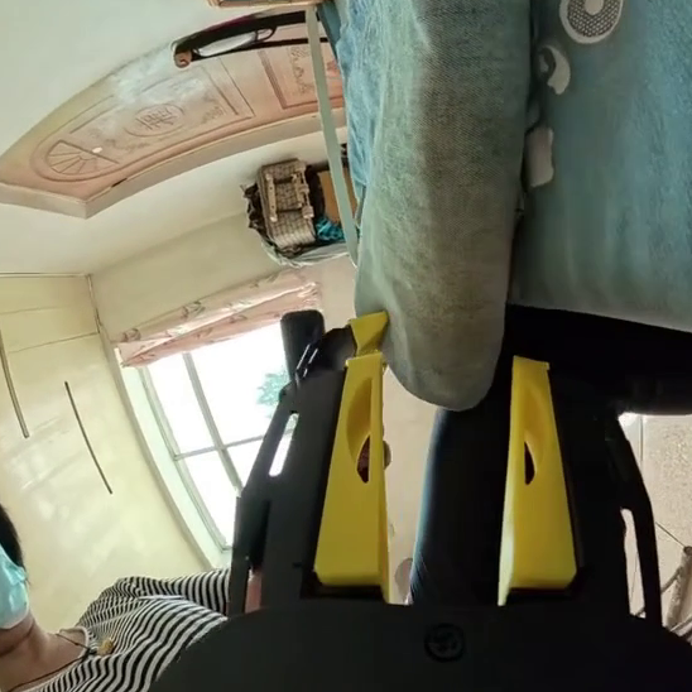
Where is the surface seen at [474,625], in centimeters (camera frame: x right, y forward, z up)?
(1.7, 4.1, -4.2)

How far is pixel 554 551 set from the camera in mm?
53

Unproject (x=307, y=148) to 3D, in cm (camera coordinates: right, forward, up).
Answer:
(-25.6, 177.4, 104.1)

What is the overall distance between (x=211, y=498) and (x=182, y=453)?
543mm

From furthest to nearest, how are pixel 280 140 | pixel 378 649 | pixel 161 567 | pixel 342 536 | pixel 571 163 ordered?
pixel 161 567, pixel 280 140, pixel 571 163, pixel 342 536, pixel 378 649

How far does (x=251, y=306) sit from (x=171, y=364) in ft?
3.499

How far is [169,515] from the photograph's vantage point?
10.123 feet

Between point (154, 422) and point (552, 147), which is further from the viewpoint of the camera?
point (154, 422)

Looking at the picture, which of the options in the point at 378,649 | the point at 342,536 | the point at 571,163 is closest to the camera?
the point at 378,649

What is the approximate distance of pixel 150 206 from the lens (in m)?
1.938

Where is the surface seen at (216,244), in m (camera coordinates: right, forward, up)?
(-0.996, 2.606, 0.749)

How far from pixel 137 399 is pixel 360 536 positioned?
357.9cm

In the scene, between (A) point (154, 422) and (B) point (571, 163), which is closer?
(B) point (571, 163)

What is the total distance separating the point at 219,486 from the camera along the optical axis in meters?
3.380

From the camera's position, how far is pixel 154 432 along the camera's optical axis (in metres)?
3.180

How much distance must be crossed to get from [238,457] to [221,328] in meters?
1.258

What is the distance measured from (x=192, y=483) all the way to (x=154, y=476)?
1.350ft

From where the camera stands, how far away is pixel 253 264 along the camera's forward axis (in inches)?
103.48

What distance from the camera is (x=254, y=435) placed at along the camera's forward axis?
125.15 inches

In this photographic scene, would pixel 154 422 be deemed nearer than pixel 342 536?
No

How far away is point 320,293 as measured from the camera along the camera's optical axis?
2647 millimetres

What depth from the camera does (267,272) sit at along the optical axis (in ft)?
8.647

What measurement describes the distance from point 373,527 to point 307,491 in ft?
0.057
